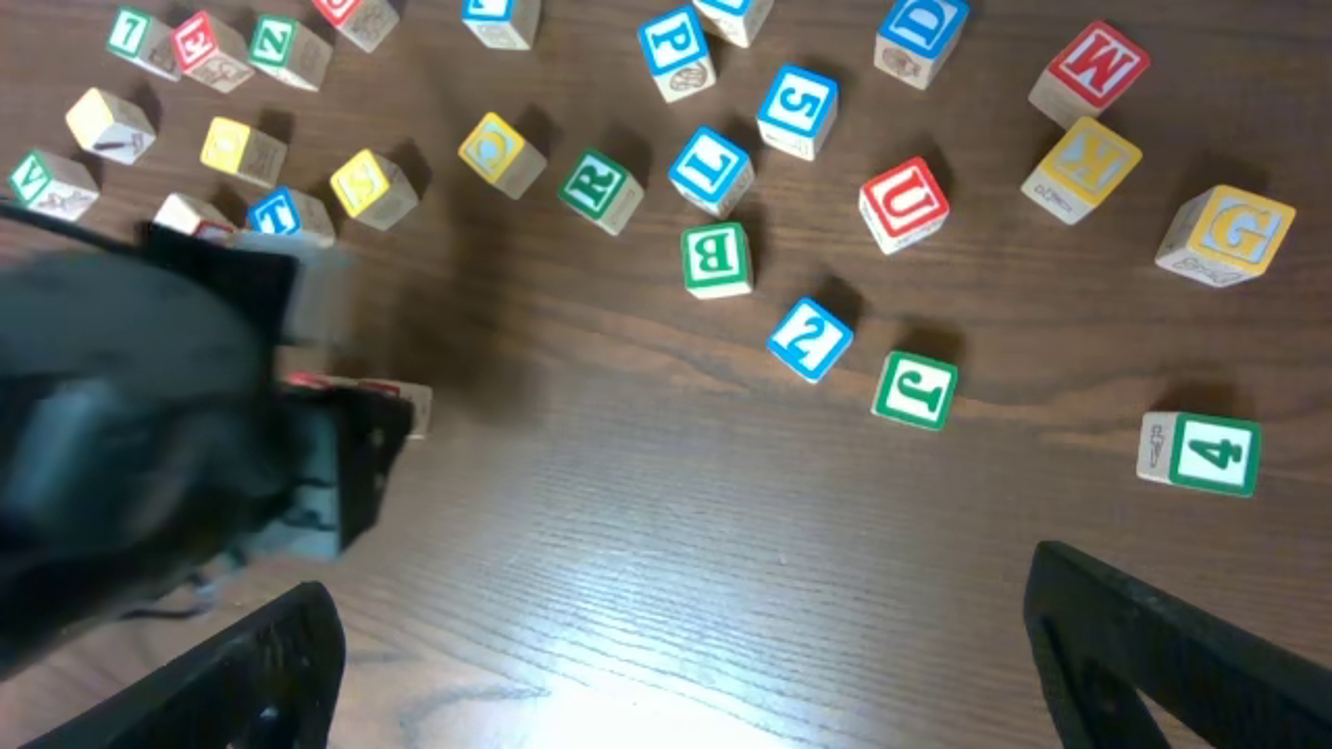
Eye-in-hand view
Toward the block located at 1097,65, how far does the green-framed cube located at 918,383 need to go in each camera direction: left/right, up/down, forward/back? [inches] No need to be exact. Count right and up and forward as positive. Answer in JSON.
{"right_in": 3, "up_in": 5, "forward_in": 0}
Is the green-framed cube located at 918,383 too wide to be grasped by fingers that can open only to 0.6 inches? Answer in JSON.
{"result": true}
